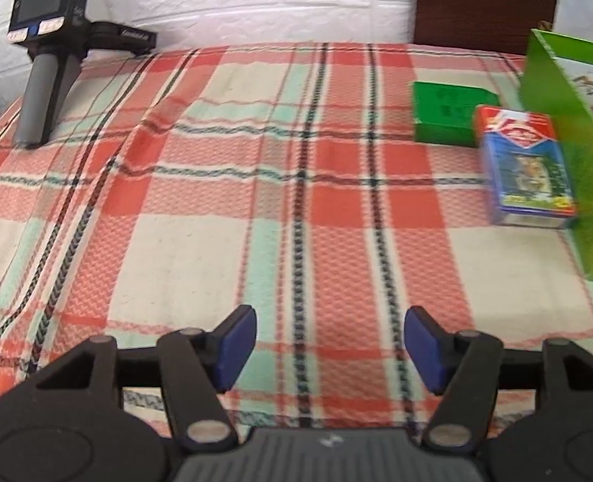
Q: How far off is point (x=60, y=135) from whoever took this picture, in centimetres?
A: about 33.4 cm
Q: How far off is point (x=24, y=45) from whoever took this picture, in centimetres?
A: about 30.8 cm
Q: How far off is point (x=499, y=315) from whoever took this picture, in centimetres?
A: about 19.3 cm
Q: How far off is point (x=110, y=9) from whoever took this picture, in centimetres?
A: about 40.3 cm
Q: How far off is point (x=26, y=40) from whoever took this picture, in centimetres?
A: about 29.7 cm
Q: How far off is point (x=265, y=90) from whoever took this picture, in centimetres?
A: about 33.9 cm
